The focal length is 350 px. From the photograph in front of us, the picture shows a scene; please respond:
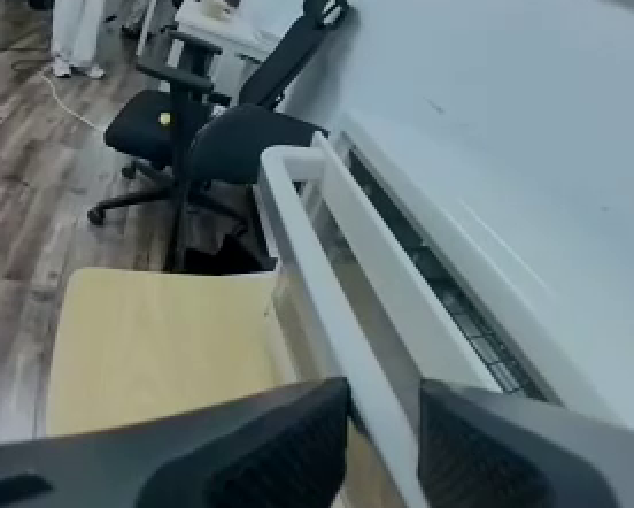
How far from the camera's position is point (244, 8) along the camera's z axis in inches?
94.05

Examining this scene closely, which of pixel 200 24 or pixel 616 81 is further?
pixel 200 24

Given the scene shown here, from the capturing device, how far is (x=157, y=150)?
115.6 centimetres

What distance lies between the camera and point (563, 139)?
46.4 cm

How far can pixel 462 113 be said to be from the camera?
0.664 metres

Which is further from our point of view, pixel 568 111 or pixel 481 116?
pixel 481 116

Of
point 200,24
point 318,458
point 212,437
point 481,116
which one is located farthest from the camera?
point 200,24

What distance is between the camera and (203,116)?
3.983ft

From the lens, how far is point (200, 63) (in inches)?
56.59

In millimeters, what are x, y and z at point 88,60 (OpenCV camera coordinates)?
(-1742, -1346, 2178)

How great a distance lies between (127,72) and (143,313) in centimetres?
291.5

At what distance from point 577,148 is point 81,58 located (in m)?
3.032

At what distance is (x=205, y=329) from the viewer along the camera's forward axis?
39.2cm

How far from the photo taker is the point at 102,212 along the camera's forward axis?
52.38 inches

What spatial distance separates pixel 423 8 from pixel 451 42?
199 millimetres

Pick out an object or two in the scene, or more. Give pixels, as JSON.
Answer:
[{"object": "white door handle", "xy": [313, 272]}]

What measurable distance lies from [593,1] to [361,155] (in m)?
0.592

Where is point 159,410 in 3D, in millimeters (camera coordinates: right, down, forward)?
(-145, 142, 304)
